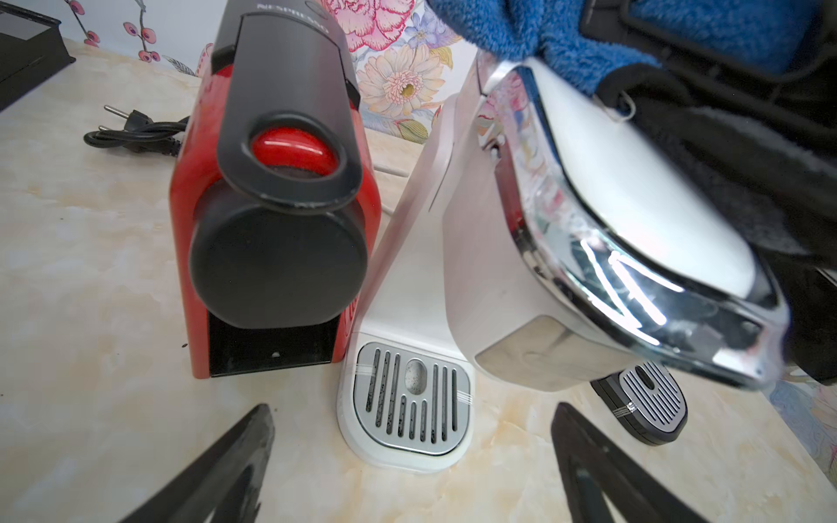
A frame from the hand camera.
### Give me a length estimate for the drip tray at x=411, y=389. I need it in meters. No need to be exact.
0.10 meters

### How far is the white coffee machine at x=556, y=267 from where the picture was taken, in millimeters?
71 millimeters

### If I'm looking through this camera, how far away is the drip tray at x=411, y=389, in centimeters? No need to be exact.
25 centimeters

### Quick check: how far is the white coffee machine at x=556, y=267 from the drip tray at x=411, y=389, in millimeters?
207 millimeters

